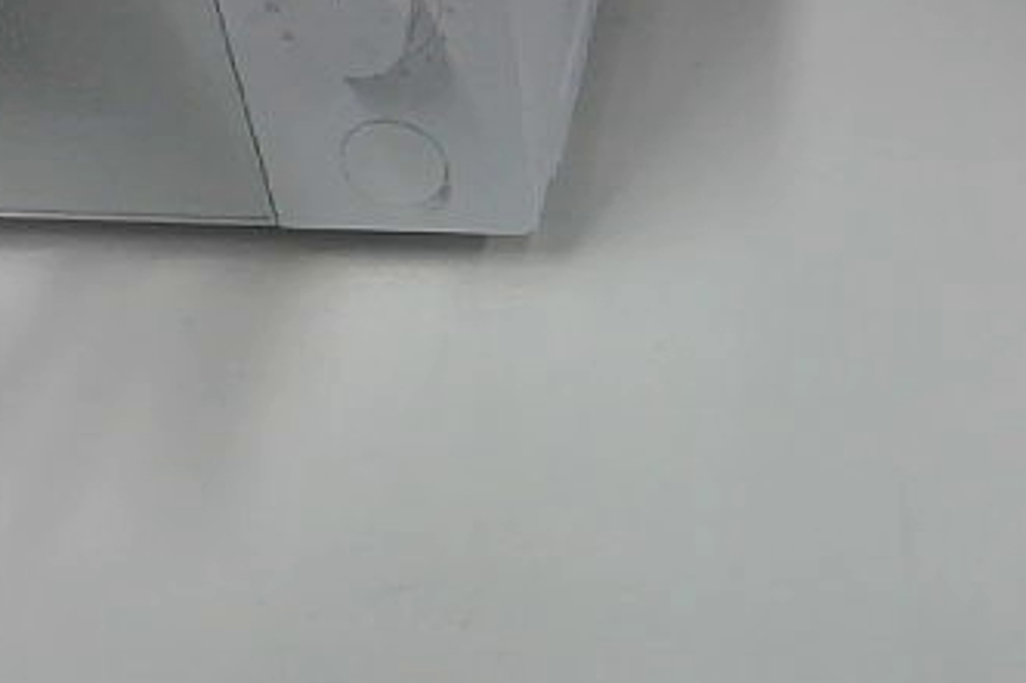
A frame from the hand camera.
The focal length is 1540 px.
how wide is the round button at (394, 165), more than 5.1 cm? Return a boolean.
false
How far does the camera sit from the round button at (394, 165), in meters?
Estimated at 0.497 m.
